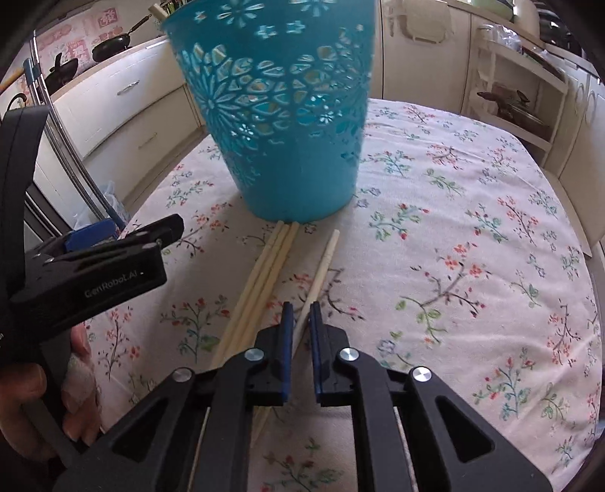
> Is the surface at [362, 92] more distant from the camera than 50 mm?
yes
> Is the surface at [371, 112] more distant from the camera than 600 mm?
no
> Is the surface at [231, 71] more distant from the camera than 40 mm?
yes
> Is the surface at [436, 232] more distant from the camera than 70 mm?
yes
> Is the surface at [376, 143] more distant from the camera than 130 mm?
yes
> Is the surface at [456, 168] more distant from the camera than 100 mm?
yes
